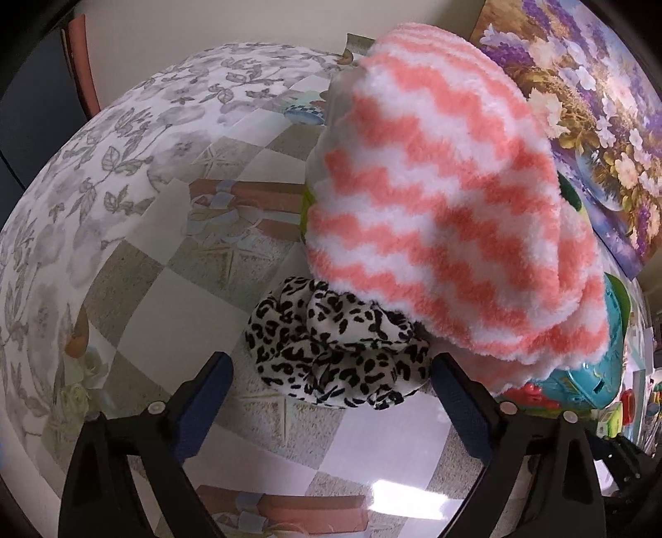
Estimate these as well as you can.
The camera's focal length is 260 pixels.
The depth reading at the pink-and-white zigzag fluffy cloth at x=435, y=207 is 7.7 cm.
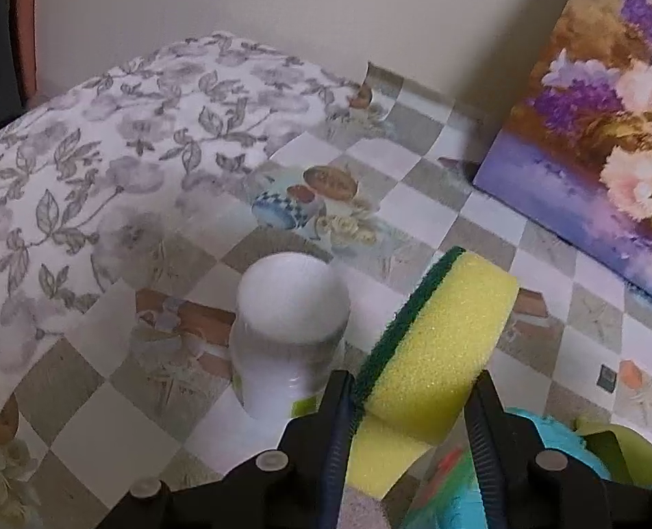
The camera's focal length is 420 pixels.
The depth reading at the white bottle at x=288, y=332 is 16.8 cm.
